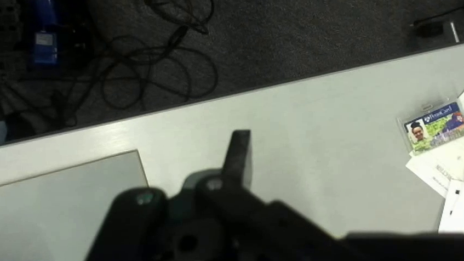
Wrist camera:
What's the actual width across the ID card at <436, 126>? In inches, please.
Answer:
Something like 2.2 inches.
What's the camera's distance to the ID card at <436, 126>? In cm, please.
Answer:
I'd say 60.6 centimeters.
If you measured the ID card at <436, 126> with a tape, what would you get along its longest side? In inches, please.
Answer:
3.4 inches, roughly.
